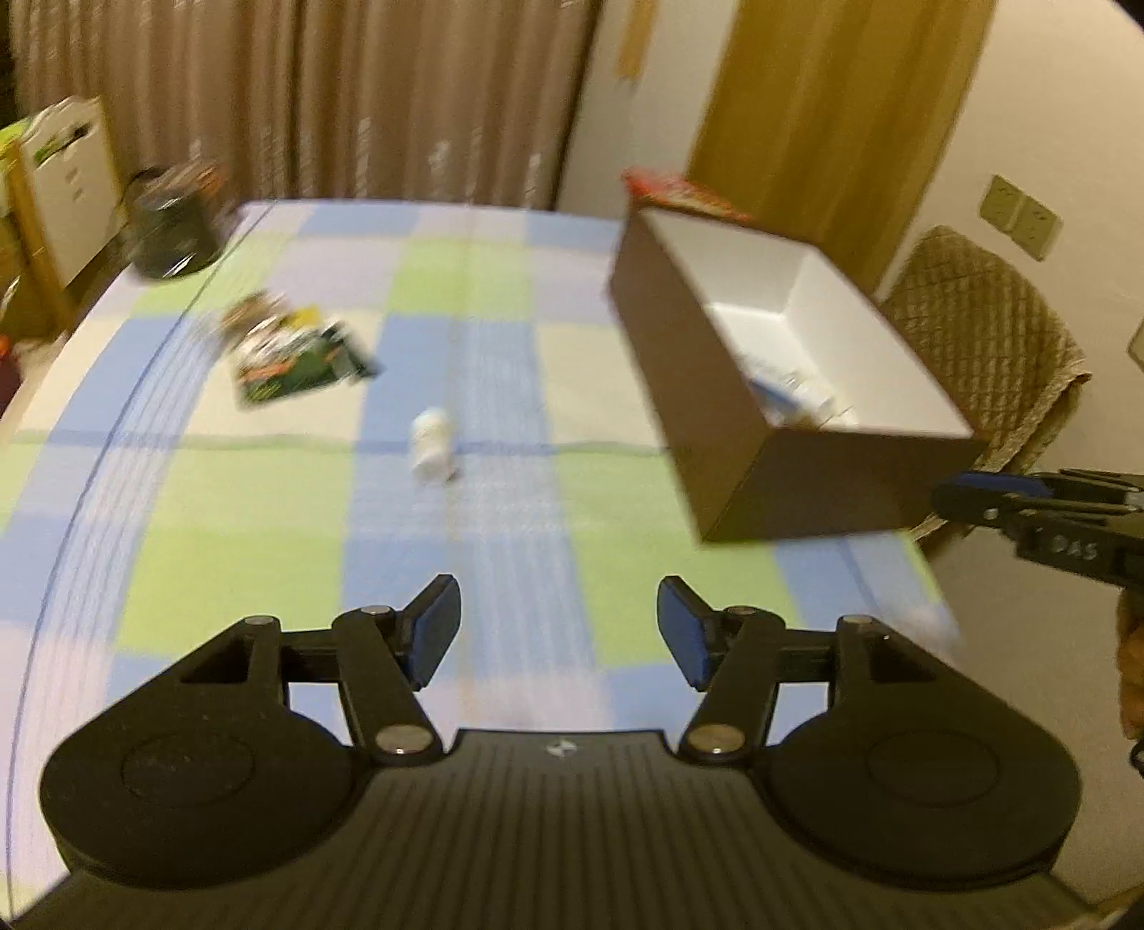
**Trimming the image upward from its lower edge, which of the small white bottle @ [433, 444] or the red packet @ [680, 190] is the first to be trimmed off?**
The small white bottle.

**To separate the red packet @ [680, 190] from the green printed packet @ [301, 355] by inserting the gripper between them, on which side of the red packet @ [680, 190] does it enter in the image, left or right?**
Left.

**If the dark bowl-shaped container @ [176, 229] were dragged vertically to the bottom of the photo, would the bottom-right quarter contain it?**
No.

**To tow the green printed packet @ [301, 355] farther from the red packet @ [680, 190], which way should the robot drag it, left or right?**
Left.

